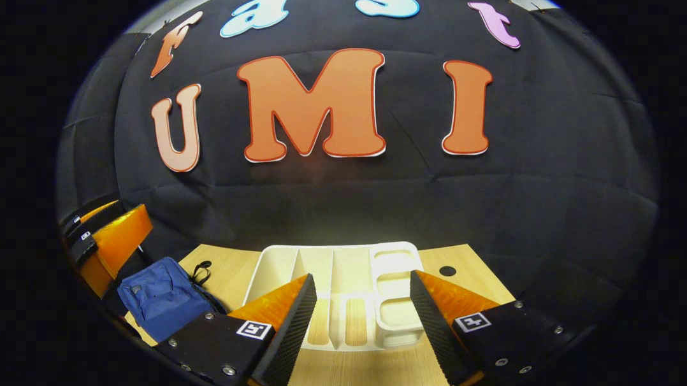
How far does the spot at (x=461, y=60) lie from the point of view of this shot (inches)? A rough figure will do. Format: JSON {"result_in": 16}
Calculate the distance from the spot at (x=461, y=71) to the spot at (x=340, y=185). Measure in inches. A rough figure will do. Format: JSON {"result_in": 21}
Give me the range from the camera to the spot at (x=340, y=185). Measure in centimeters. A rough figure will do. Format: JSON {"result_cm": 58}
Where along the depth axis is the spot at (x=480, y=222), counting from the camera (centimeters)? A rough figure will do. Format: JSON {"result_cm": 62}
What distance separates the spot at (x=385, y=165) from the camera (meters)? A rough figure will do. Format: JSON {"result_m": 0.55}
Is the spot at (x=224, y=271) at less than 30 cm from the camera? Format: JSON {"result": false}
